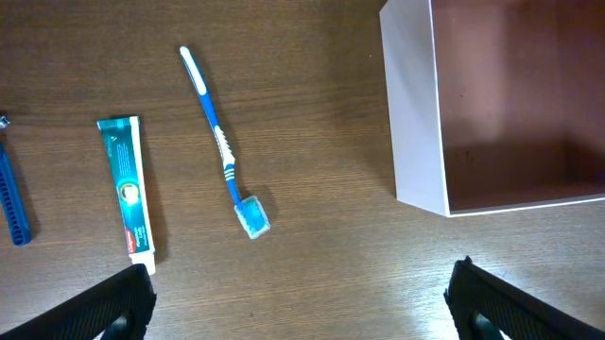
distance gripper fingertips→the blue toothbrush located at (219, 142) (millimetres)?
210 millimetres away.

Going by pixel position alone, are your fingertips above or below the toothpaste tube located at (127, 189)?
The fingertips appear below the toothpaste tube located at (127, 189) in the image.

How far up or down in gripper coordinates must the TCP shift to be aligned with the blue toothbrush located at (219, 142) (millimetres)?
The up/down offset of the blue toothbrush located at (219, 142) from the tool axis, in the end effector's frame, is 28 millimetres down.

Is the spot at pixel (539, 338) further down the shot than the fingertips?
Yes.

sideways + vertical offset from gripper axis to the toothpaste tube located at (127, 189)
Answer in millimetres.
Move 155 millimetres to the left and 62 millimetres down.

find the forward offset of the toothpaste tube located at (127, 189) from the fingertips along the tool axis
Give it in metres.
About 0.164 metres.

